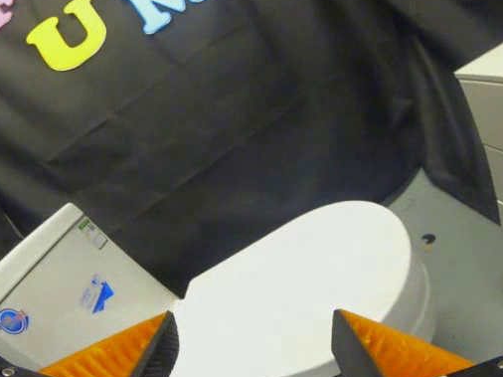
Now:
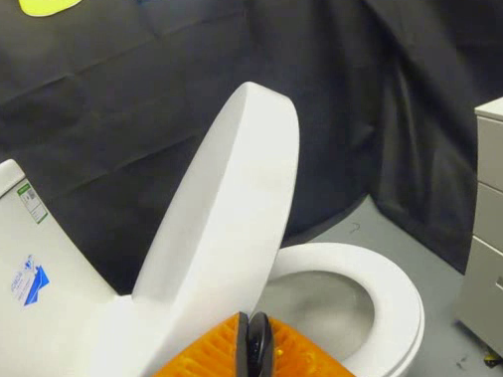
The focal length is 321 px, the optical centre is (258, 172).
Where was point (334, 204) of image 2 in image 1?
[386, 185]
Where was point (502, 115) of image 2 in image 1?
[480, 75]
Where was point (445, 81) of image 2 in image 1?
[461, 41]
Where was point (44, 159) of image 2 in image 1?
[108, 194]
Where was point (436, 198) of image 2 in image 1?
[482, 161]
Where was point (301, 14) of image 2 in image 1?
[305, 9]
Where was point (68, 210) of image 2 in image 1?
[135, 233]
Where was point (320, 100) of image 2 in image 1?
[343, 88]
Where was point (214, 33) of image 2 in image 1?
[228, 47]
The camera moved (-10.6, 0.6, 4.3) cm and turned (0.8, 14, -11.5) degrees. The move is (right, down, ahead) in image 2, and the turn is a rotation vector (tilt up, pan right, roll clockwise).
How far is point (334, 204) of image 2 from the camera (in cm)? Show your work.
In image 1: (386, 185)
Lens distortion: too large to triangulate
Depth by eye: about 138.3 cm
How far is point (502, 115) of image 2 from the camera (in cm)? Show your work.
In image 1: (480, 75)
Lens distortion: too large to triangulate
Depth by eye: about 32.2 cm
